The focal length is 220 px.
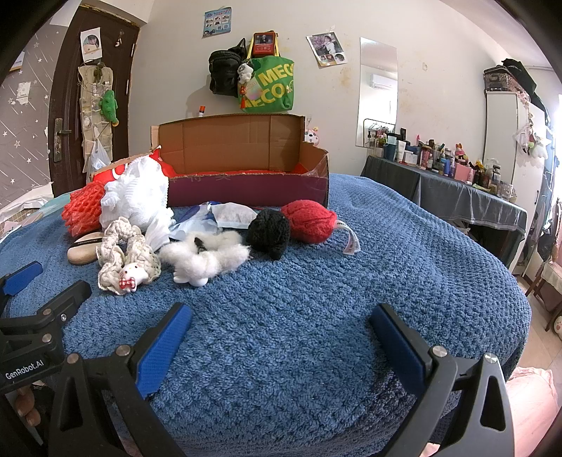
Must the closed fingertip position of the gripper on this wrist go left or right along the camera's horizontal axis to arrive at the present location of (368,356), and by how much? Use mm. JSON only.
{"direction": "right", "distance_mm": 38}

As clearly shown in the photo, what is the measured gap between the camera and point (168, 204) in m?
0.246

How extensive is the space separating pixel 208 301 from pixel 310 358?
0.208 feet

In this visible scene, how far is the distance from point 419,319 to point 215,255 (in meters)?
0.129

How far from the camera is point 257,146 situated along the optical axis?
0.449 m

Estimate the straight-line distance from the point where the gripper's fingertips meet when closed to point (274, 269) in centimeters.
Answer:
2.7

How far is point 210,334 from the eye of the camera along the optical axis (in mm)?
92

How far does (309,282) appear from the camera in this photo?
0.435ft

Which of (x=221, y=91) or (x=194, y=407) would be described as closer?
(x=194, y=407)

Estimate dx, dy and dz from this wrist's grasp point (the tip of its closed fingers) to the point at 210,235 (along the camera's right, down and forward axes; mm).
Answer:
(-57, -43, 34)

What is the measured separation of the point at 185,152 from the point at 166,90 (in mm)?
1234

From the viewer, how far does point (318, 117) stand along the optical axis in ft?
3.948

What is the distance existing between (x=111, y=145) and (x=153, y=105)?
16.48 inches

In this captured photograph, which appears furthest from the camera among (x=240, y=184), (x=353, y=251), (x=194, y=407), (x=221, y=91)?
(x=221, y=91)

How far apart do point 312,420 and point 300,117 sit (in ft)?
1.603

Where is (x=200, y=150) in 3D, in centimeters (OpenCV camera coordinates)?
(-18.9, -21.8, 44.3)

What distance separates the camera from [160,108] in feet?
3.738

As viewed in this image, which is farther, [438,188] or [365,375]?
[438,188]

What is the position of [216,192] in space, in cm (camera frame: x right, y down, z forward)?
(-7.6, -6.1, 24.0)

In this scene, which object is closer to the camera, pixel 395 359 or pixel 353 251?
pixel 395 359

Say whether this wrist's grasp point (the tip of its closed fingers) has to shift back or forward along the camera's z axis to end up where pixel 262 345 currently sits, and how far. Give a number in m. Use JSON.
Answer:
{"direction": "back", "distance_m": 0.040}

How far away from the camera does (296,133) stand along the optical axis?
43.6cm

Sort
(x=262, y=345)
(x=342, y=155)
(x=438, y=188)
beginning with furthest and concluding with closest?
(x=342, y=155) → (x=438, y=188) → (x=262, y=345)

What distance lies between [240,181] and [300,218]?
3.91 inches

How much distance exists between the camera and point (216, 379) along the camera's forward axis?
2.81 inches

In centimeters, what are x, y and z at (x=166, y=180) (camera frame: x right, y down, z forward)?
(-12.0, -6.7, 19.5)

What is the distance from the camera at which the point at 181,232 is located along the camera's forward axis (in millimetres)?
169
